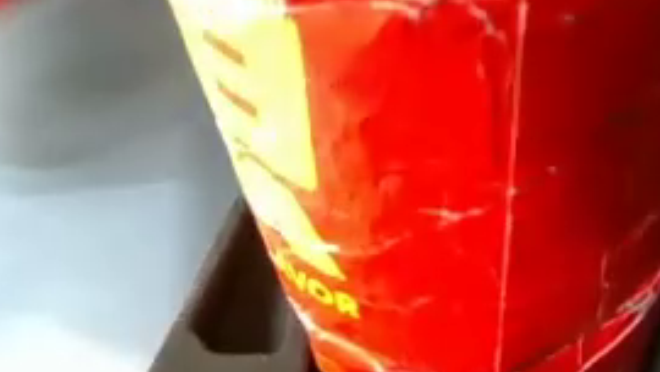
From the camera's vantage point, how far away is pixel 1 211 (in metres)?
0.245

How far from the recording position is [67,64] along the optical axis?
0.282 meters

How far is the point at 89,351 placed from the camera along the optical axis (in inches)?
8.33

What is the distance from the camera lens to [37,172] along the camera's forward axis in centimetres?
25.2

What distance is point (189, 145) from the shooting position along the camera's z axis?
9.79 inches

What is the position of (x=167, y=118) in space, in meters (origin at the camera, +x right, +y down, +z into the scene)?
(-0.051, -0.022, 0.257)

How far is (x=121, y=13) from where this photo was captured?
0.963 feet

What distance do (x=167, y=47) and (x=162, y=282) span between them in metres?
0.094

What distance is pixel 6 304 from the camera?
8.84 inches

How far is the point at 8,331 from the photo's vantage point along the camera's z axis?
8.64 inches

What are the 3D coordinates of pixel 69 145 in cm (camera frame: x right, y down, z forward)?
(-8.0, -1.3, 25.7)

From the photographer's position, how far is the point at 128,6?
0.968 feet

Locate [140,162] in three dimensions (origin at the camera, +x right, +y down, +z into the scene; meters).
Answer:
(-0.057, -0.007, 0.248)
